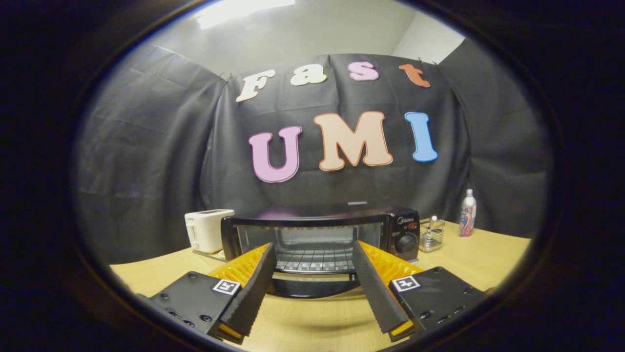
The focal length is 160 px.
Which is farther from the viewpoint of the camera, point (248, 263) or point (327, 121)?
point (327, 121)

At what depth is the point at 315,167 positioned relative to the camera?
0.723 m

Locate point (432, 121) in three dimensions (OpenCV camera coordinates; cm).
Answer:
(64.4, -38.3, 64.9)

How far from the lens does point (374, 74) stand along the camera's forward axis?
28.43 inches

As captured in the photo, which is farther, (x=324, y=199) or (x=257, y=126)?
(x=257, y=126)

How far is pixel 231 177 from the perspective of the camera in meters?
0.788

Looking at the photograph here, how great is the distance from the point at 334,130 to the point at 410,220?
0.615 meters

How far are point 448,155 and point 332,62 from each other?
3.196 ft

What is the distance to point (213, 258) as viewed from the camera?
1.228 feet

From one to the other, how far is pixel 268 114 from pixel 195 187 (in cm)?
64.2

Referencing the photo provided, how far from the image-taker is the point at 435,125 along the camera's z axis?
25.42 inches

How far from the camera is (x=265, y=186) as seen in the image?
76.3cm

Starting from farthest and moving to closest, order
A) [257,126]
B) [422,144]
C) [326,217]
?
1. [257,126]
2. [422,144]
3. [326,217]

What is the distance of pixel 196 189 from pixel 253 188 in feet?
1.226

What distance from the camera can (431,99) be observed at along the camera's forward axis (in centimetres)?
65.0

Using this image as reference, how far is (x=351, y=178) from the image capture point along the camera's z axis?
700 mm

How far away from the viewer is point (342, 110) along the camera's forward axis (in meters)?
0.721

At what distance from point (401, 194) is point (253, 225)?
0.662m

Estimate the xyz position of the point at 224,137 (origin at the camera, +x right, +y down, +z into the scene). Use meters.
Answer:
(-0.558, -0.314, 0.819)

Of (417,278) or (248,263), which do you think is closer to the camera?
(417,278)

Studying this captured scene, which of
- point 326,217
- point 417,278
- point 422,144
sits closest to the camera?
point 417,278

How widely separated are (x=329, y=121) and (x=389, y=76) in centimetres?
58.3

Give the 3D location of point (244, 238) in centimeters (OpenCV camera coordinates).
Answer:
(-13.3, 11.9, 25.8)
